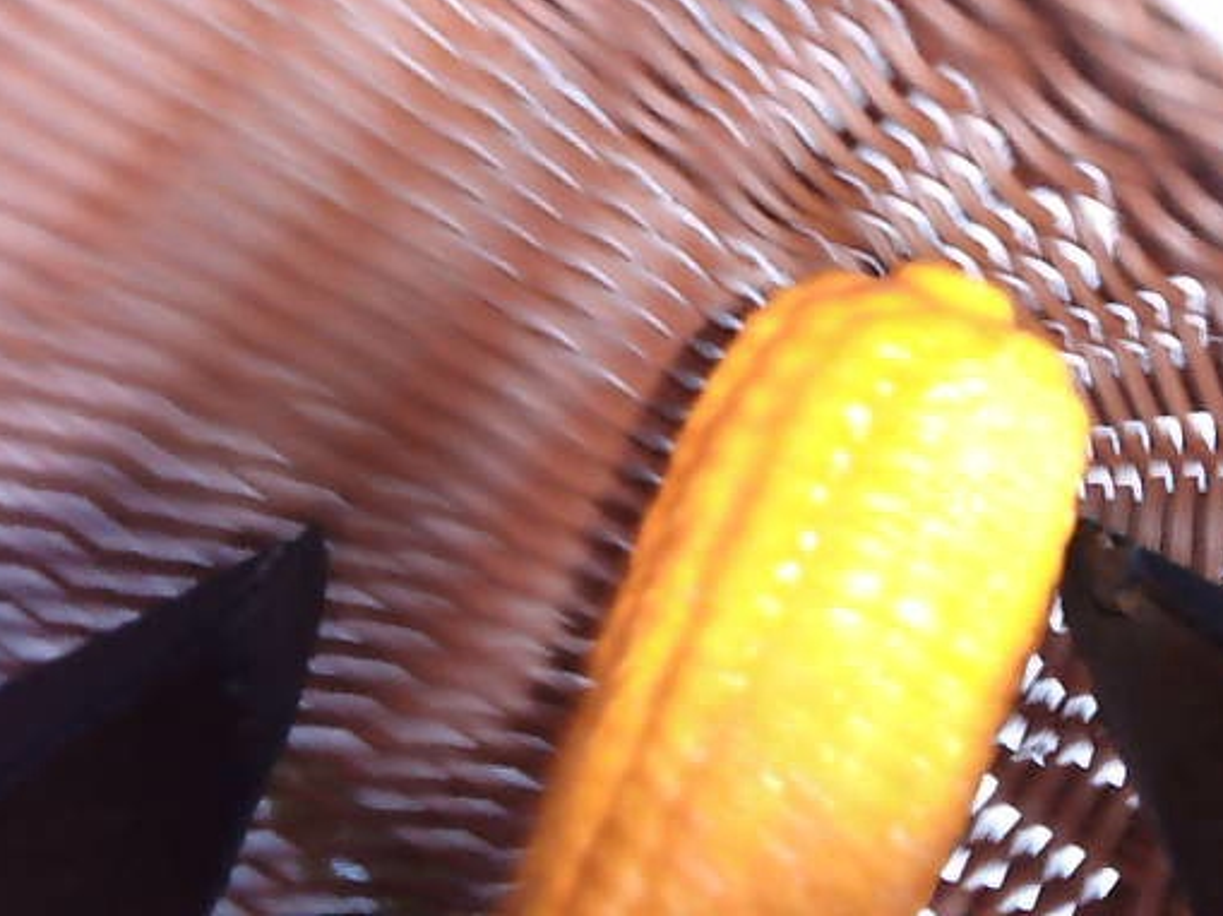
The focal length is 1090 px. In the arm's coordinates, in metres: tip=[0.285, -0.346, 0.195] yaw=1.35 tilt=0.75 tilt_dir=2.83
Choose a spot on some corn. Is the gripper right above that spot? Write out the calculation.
Corn: at (837, 592)
Spot straight below the gripper: (697, 561)
Error right in the image ≈ 0.008 m
Error up in the image ≈ -0.012 m
Image right, in the arm's axes = (cos(yaw), sin(yaw)) = (cos(1.35), sin(1.35)) = (0.219, 0.976)
Image up, in the arm's axes = (-sin(yaw), cos(yaw)) = (-0.976, 0.219)
Move = error right · image right + error up · image up = 0.008 · (0.219, 0.976) + (-0.012) · (-0.976, 0.219) = (0.013, 0.005) m
New position = tip + move = (0.285, -0.346) + (0.013, 0.005) = (0.298, -0.341) m
Distance to move = √(0.013² + 0.005²) = 0.014 m
Lined up (within 0.02 m)? 0.014 < 0.02, so yes
